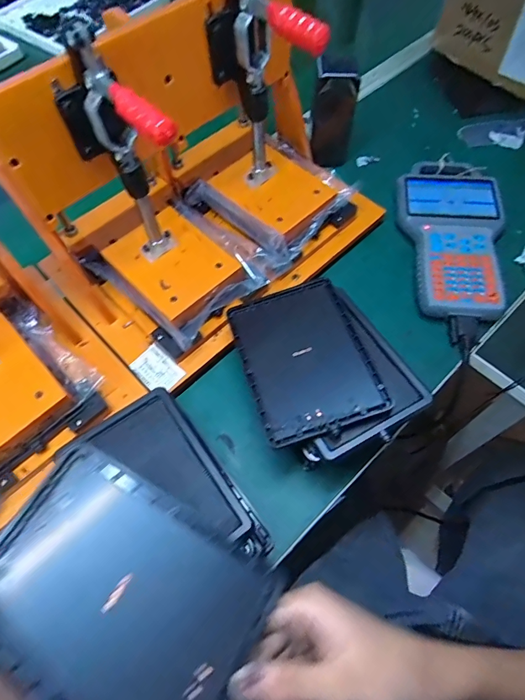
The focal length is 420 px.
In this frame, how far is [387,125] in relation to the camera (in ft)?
2.173

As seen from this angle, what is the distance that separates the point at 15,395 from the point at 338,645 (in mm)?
347

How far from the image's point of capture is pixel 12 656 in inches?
9.21

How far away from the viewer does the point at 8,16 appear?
863 mm

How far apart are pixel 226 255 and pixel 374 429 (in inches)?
9.70

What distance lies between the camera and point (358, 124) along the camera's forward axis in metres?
0.657

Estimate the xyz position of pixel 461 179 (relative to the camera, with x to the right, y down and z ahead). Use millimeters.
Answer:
(267, -228, 562)

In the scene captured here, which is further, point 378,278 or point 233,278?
point 378,278

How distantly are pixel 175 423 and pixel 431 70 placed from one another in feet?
2.437

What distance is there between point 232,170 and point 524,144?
441 millimetres

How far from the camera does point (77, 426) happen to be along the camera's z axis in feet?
1.352

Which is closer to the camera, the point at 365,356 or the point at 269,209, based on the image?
the point at 365,356

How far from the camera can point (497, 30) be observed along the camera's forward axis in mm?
613

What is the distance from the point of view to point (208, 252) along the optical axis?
0.474 m

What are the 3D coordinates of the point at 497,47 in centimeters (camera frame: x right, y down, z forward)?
(36.4, -46.9, 64.9)

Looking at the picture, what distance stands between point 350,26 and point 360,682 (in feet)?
4.735

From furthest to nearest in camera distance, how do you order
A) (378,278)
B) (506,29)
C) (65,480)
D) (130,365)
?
1. (506,29)
2. (378,278)
3. (130,365)
4. (65,480)

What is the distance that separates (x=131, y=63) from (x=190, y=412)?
372 millimetres

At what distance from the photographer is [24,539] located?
0.256m

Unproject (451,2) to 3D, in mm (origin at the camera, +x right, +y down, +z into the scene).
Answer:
(299, -550, 662)

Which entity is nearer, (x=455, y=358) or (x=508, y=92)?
(x=455, y=358)

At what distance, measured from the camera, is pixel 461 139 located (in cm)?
63.0

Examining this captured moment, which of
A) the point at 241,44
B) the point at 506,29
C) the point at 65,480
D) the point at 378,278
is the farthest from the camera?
the point at 506,29
